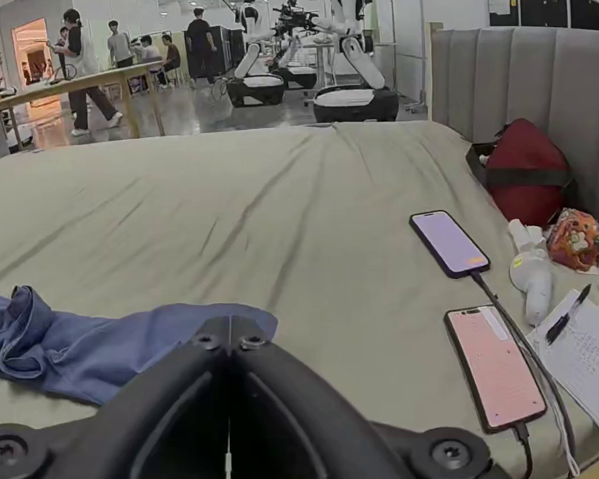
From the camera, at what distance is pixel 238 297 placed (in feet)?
1.38

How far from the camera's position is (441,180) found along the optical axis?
27.15 inches

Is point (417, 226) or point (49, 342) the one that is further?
point (417, 226)

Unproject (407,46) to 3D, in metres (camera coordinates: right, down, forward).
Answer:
(1.333, -2.096, 3.151)

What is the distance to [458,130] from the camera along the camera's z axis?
931 millimetres

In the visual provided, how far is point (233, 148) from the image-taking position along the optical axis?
0.95 m

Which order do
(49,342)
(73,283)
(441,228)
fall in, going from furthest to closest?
(441,228)
(73,283)
(49,342)

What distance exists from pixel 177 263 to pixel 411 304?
34.0 centimetres

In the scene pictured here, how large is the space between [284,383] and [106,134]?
13.660 feet

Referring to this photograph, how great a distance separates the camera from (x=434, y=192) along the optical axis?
646 mm

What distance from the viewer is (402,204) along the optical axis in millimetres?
615

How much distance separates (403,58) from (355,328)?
12.617ft

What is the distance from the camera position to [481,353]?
1.056 feet

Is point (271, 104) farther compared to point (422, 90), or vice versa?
point (271, 104)

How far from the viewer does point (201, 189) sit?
70.0cm

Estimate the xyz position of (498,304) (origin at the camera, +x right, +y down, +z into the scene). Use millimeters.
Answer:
(266, 94, 383)

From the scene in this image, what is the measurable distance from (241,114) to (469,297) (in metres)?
3.48

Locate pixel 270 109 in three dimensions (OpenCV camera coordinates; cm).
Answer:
(-30.7, -150.2, 353.6)

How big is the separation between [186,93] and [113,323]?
5.95 m

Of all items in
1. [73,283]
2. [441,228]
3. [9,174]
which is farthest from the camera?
[9,174]

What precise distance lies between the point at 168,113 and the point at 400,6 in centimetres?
333.2

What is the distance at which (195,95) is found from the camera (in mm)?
4957

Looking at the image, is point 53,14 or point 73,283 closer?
point 73,283
